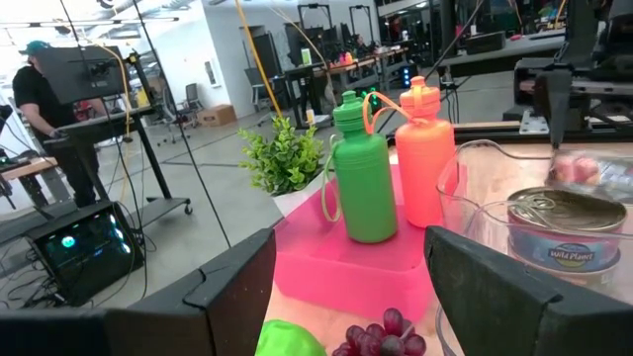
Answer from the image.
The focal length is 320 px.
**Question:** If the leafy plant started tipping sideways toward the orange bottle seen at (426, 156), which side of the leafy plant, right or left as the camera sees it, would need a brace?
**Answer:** right

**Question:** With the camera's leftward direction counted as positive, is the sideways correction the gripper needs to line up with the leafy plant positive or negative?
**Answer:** positive

